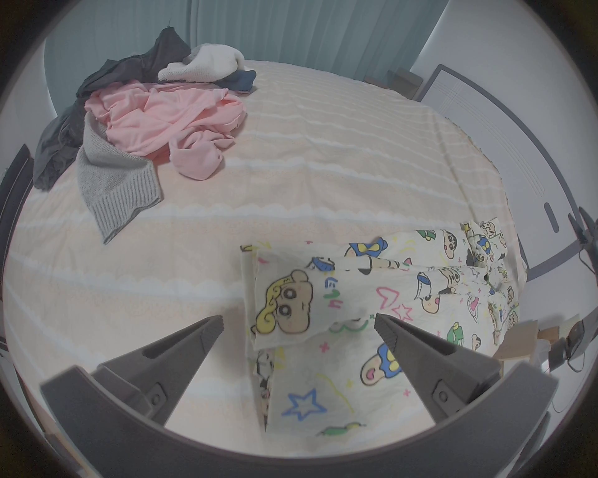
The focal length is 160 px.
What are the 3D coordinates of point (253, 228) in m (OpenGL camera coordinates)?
(-0.043, 0.010, -0.152)

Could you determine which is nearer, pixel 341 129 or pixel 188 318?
pixel 188 318

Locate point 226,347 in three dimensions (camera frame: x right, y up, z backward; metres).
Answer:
(-0.055, -0.084, -0.103)

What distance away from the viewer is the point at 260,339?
93 mm

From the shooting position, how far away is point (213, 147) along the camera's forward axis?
0.519 feet

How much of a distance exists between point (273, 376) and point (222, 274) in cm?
8.8

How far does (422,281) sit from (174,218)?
255mm

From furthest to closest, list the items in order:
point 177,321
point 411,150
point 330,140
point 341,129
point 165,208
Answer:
point 411,150 > point 341,129 > point 330,140 > point 165,208 > point 177,321

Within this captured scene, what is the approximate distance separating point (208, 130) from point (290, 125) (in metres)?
0.15

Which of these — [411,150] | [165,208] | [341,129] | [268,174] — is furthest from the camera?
[411,150]

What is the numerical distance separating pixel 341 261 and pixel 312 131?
25.0cm

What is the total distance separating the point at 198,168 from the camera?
0.15m

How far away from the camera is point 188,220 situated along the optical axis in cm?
14.1

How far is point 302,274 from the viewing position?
0.11 metres

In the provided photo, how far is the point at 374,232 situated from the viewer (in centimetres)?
18.1

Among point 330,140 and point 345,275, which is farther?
point 330,140

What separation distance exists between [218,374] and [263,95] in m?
0.51

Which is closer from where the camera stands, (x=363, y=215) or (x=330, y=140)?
(x=363, y=215)

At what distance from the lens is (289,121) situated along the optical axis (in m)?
0.26

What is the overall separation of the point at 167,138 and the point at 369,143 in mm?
345

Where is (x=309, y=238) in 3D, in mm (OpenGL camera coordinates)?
(11, 0, -160)

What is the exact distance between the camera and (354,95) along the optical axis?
495 millimetres

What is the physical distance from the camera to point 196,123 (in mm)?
148
